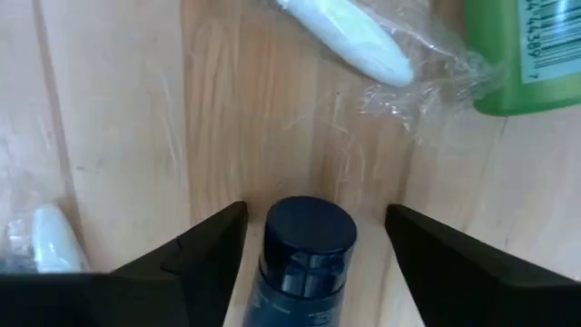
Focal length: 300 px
Input: Suppose a robot drags the green bottle at (526, 54) a little to the right. Relative to the image, is that toward the centre or away from the centre?
Output: Away from the centre.
Input: Suppose the green bottle at (526, 54) is moved to where the dark navy tube at (304, 250) now sits. Which way does it go in the image, right or left?
Output: Left.
Input: With a gradient filter shading the upper part of the frame, which of the wrapped toothbrush at (349, 36) or the dark navy tube at (304, 250) receives heavier shading?
Output: The wrapped toothbrush.
Input: If the screen darkens row by row starting at the top, which of the dark navy tube at (304, 250) or the wrapped toothbrush at (349, 36) goes dark first?
Output: The wrapped toothbrush.
